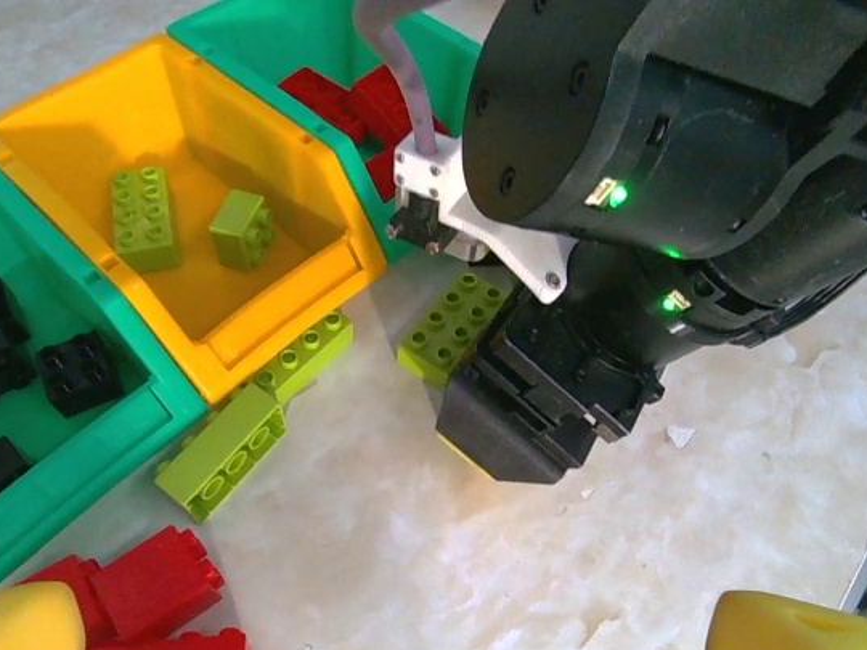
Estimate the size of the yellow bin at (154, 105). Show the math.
Physical size ~ 18.2 cm
Edge pixels: (87, 72), (312, 324)
Apparent size = sqrt((312 - 87)**2 + (324 - 72)**2) = 338 px
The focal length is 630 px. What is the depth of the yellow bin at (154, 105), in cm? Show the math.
Depth = focal length * physical size / apparent size = 630 * 18.2 / 338 = 33.9 cm
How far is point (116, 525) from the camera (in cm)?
29.8
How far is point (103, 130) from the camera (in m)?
0.353
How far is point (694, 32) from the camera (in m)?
0.115
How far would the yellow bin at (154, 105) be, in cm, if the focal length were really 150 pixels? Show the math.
Depth = focal length * physical size / apparent size = 150 * 18.2 / 338 = 8.1 cm
